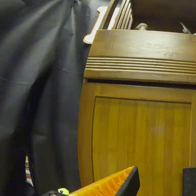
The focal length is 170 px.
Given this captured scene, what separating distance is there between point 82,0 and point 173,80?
0.951 metres

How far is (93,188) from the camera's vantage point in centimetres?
11.3

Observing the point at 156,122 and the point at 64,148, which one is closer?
the point at 156,122

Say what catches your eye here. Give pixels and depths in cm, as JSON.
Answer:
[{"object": "wooden shoe cabinet", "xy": [188, 111], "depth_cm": 28.0}]

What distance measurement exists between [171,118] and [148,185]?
16.6cm

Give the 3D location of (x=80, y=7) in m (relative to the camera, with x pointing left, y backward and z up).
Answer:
(0.180, -0.894, 0.603)

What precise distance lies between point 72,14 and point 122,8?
0.468 meters

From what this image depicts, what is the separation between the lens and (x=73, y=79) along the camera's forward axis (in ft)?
2.616

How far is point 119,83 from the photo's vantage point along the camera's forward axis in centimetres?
33.9

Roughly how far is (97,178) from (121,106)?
0.179 metres

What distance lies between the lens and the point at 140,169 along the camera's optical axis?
29.0cm

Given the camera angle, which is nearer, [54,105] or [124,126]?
[124,126]

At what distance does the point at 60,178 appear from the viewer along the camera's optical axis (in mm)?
740

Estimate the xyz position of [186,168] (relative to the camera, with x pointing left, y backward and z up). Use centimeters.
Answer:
(-14.1, -23.8, -14.8)

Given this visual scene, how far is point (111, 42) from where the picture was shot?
0.364 meters

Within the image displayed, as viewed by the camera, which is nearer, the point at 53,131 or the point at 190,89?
the point at 190,89

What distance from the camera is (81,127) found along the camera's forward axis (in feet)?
1.097

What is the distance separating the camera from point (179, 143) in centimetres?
27.3
